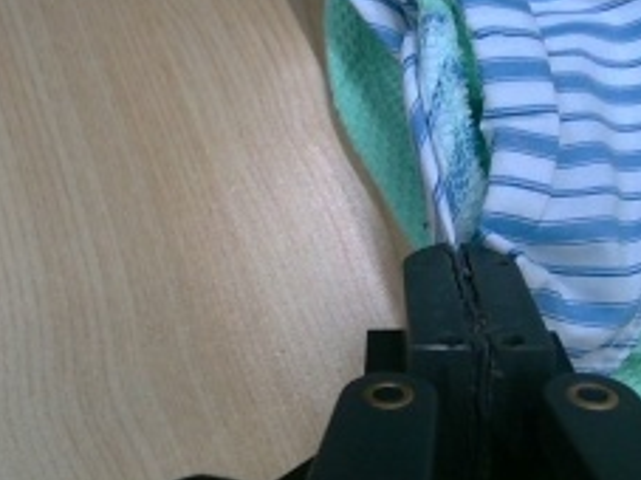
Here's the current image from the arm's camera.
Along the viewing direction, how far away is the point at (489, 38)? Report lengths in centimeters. 10 cm
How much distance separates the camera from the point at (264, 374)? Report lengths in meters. 0.12 m
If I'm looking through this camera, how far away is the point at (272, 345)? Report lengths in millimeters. 126 mm
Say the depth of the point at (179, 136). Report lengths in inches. 6 in
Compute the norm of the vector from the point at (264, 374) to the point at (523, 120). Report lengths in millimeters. 69 mm
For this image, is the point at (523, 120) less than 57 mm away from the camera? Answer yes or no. no
